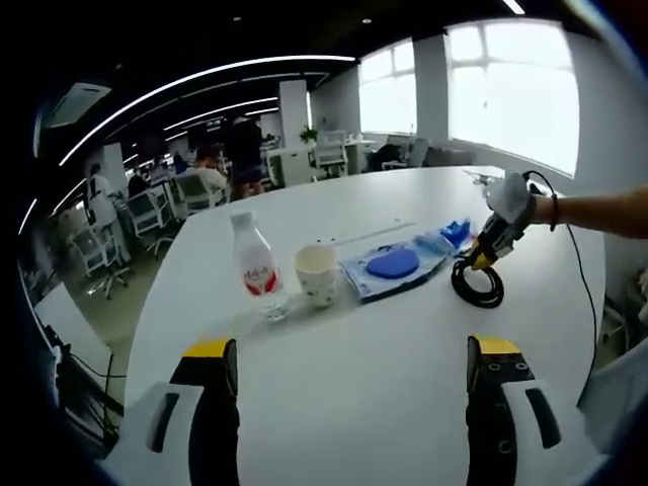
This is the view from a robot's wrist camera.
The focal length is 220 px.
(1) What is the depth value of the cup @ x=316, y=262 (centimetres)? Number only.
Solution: 33.7
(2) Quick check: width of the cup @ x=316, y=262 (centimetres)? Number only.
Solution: 5.4
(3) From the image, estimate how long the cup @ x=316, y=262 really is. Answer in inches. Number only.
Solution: 3.8
